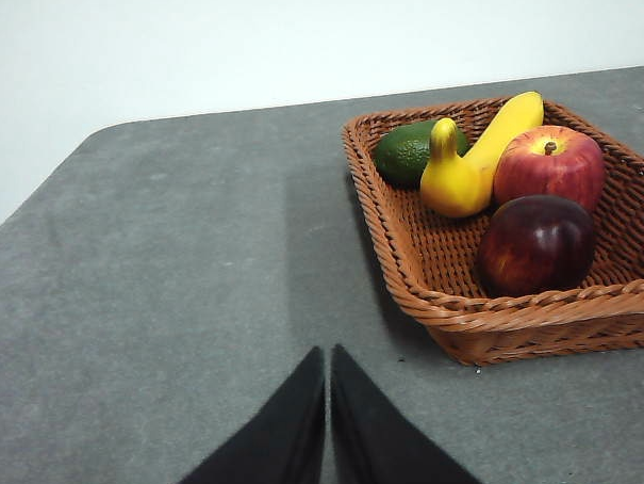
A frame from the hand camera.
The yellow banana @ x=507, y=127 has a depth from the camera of 0.392 m.
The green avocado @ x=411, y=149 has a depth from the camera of 0.405 m.
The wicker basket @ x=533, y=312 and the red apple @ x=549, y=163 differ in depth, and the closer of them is the wicker basket.
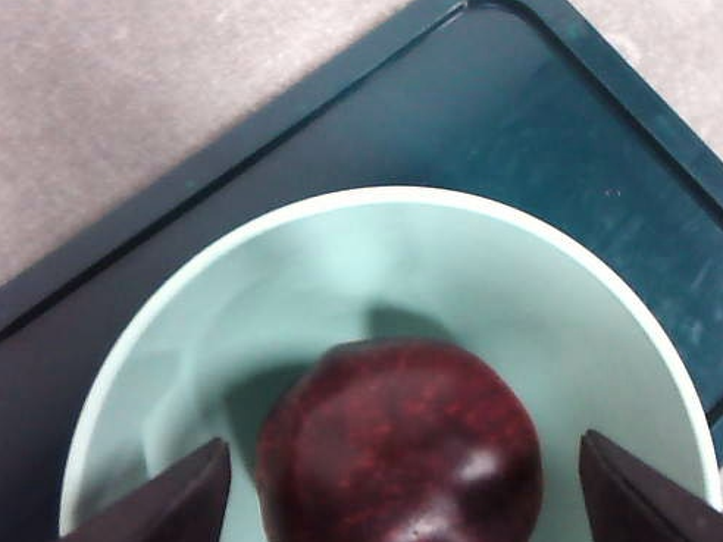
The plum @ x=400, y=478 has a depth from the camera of 0.118 m.
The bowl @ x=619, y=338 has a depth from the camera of 0.139 m.
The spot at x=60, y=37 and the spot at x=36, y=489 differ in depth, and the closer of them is the spot at x=36, y=489.
